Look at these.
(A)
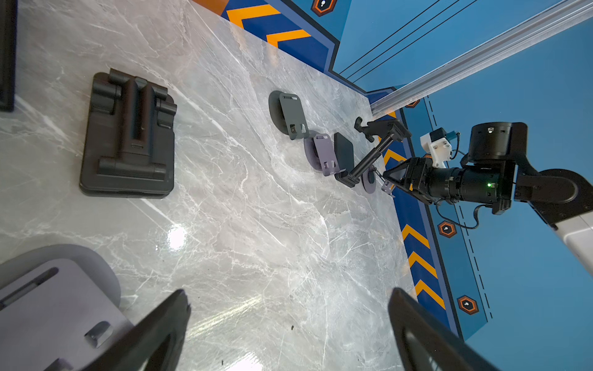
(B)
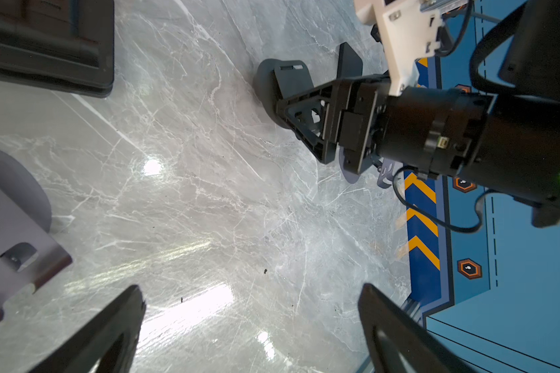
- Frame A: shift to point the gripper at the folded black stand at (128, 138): left 14cm; up 4cm
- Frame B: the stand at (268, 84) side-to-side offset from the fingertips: right 2cm
